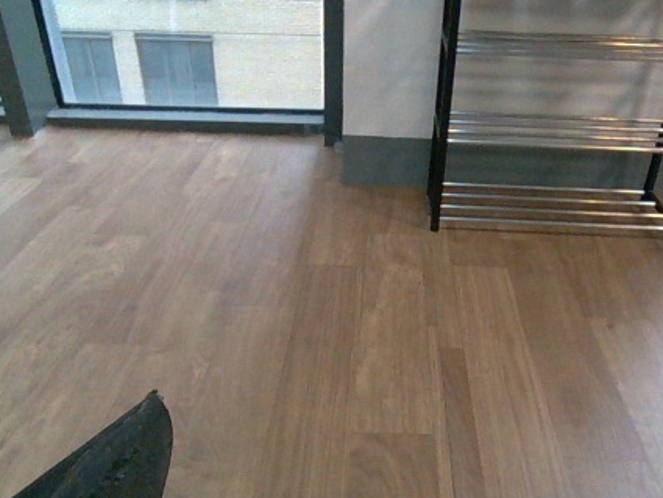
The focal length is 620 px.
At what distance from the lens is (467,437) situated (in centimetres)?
74.8

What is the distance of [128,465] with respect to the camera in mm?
83

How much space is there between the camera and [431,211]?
133.2cm

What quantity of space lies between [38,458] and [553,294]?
31.58 inches

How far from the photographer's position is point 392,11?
126.9 centimetres

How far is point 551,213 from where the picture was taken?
1321mm

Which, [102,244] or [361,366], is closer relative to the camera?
[361,366]

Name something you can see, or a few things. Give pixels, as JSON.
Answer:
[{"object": "shoe rack", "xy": [567, 49]}]

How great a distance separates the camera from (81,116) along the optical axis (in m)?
1.88

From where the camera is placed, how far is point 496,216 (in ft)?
4.32

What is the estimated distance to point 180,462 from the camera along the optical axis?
28.30 inches

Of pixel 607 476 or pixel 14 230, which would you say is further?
pixel 14 230

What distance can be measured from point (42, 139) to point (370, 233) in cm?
104.2

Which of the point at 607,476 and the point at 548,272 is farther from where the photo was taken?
the point at 548,272

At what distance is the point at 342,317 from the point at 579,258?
48.8cm

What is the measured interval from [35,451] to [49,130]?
1.32 m

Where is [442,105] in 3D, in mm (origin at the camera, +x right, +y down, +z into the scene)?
(213, -273, 1200)

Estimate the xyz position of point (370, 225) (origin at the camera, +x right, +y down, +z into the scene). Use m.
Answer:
(0.081, -0.046, 1.273)
